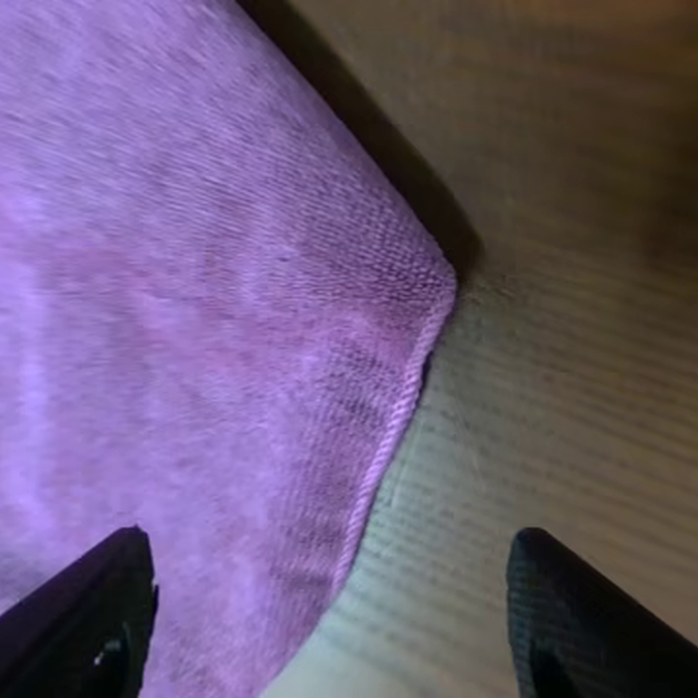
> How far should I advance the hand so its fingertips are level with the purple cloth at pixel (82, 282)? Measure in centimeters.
around 9.5 centimeters
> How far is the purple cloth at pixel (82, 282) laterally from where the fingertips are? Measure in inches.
2.7 inches to the left
